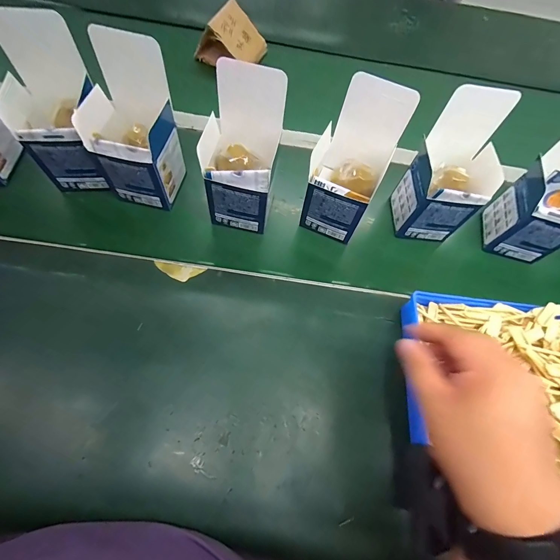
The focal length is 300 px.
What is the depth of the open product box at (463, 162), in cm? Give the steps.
Endpoints: (505, 88), (413, 239)
Actual size ≈ 23.8 cm
Size in pixels = sqrt((505 - 413)^2 + (239 - 88)^2) = 177 px
Depth = focal length * actual size / size in pixels = 300 * 23.8 / 177 = 40.3 cm
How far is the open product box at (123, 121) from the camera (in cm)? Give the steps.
Endpoints: (104, 26), (141, 204)
Actual size ≈ 23.4 cm
Size in pixels = sqrt((141 - 104)^2 + (204 - 26)^2) = 182 px
Depth = focal length * actual size / size in pixels = 300 * 23.4 / 182 = 38.6 cm
